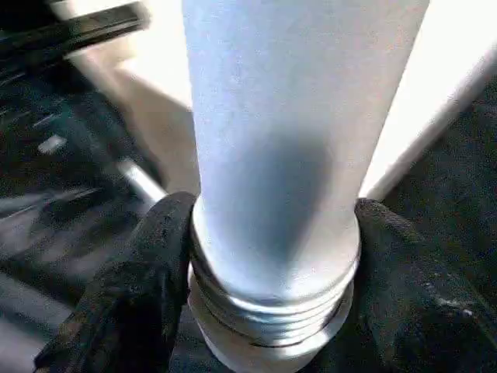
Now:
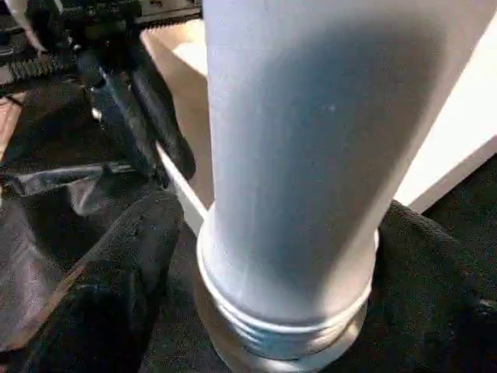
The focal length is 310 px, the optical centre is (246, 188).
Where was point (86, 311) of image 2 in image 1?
on the gripper
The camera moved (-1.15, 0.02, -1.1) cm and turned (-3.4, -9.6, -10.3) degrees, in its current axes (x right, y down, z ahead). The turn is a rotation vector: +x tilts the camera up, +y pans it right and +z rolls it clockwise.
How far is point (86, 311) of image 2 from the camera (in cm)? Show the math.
Same point in image 1: it moves with the camera, so can't triangulate
Depth by eye: about 5.7 cm
